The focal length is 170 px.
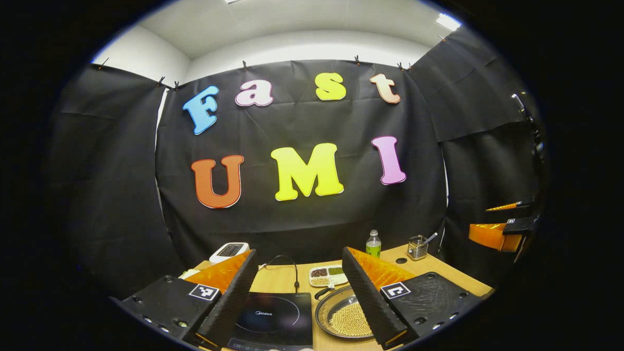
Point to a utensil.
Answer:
(417,247)

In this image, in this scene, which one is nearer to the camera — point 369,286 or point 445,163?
point 369,286

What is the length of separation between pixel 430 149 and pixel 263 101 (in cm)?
103.0

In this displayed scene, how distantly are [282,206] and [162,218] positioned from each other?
2.297 ft

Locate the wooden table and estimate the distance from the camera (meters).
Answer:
[283, 281], 0.525 meters

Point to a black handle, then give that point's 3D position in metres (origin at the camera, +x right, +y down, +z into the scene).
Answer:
(321, 292), at (0.039, 0.434, 0.426)

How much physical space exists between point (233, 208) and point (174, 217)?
15.58 inches

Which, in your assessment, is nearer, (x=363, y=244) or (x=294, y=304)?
(x=294, y=304)

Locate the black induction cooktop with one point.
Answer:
(273,315)

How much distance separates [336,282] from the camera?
47.2 centimetres

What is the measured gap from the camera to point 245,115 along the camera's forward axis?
30.92 inches

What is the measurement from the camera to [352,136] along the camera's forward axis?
0.82 m

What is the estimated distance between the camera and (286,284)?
0.50 m

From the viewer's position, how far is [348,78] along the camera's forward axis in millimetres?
850

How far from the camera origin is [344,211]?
78.3 centimetres

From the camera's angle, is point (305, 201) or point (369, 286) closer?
point (369, 286)

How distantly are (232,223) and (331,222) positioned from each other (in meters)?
0.49

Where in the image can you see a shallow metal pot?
(343,318)

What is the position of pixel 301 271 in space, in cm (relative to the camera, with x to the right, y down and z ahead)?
(-3.8, 45.8, 60.1)

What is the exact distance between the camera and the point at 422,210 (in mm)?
782

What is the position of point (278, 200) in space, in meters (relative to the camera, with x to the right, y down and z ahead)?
(-0.158, 0.133, 0.766)

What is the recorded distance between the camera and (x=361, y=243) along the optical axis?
30.50 inches
